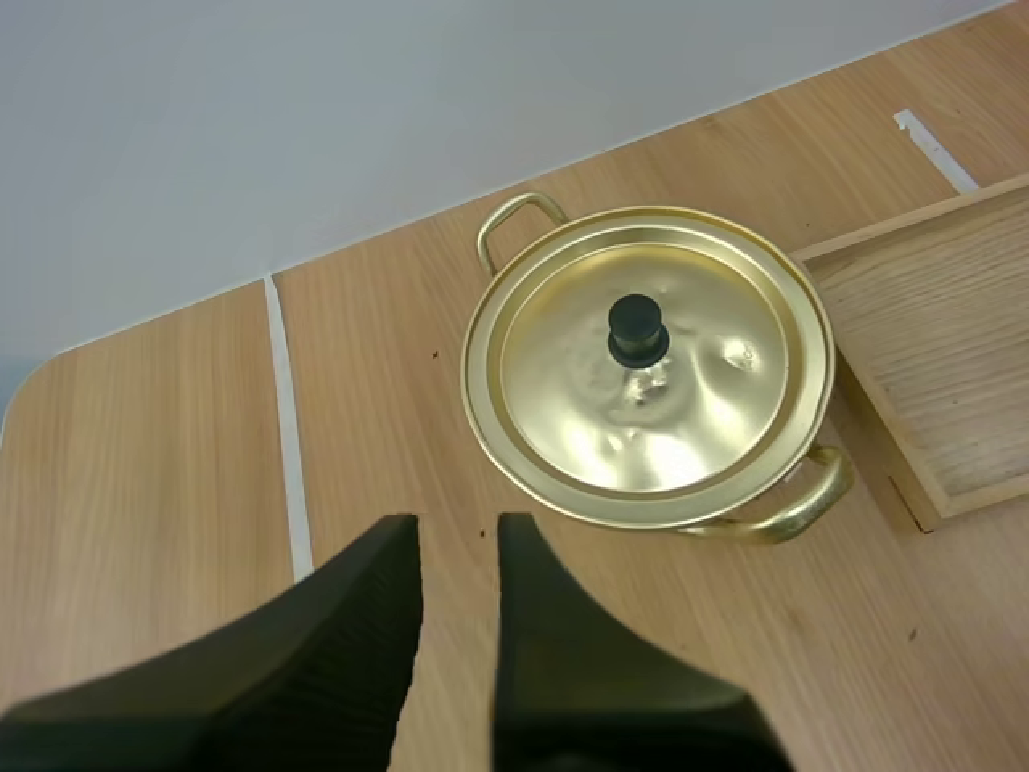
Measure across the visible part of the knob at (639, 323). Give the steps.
Physical span ≈ 3.4 cm
Endpoints: (639, 295), (639, 369)
Apparent span = 369 - 295 = 74 px
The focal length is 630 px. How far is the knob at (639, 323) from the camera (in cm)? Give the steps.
Distance = focal length * physical span / apparent span = 630 * 3.4 / 74 = 28.9 cm
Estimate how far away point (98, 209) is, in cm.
37.6
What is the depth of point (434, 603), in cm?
33.1
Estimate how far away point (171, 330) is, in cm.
45.7
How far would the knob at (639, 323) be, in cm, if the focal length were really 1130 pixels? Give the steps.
Distance = focal length * physical span / apparent span = 1130 * 3.4 / 74 = 51.9 cm
